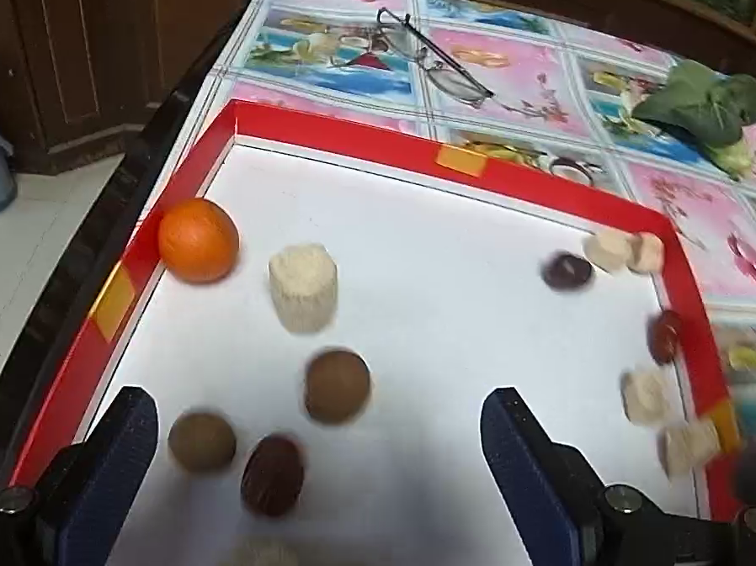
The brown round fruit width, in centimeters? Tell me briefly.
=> Just about 2.2 cm.
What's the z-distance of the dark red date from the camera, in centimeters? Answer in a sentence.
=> I'd estimate 14.1 cm.
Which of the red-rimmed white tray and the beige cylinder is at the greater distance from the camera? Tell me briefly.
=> The red-rimmed white tray, I'd say.
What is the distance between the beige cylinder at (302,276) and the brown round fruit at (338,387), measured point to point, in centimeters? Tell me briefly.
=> Best guess: 4.1 cm.
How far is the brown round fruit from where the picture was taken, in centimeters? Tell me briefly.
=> Approximately 15.9 cm.
